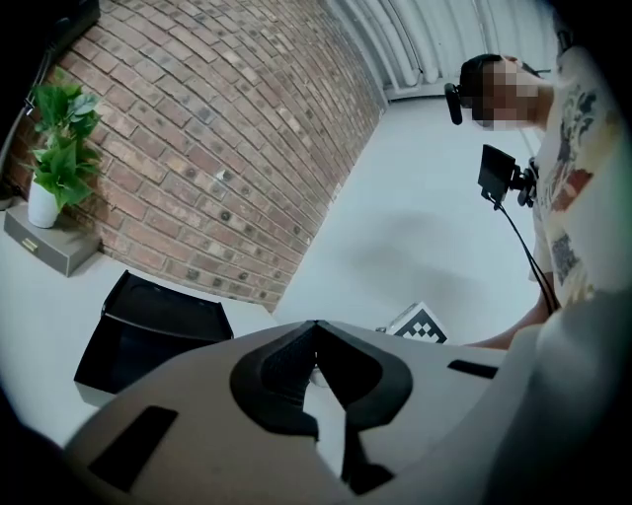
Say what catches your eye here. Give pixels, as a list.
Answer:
- box (148, 330)

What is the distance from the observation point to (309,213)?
29.18 inches

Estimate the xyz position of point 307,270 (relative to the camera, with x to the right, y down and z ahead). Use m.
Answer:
(-0.033, 0.110, 0.758)

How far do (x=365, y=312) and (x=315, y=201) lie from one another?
567 mm

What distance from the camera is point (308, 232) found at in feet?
2.542

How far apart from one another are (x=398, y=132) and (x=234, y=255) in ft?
4.118

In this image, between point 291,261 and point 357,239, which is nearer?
point 357,239

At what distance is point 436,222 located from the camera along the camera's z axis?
507 millimetres

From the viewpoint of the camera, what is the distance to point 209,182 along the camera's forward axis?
1.322 ft

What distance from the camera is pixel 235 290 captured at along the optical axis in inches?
22.58

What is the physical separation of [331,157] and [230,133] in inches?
20.22

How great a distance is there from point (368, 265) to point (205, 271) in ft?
2.103

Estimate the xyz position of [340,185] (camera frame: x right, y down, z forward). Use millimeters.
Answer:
(155, -378, 842)

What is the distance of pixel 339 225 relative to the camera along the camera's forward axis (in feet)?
2.508

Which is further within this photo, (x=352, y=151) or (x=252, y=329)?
(x=352, y=151)

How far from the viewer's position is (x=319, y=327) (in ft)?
0.322

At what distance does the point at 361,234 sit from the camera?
0.683 meters

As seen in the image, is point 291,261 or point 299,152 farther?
point 291,261
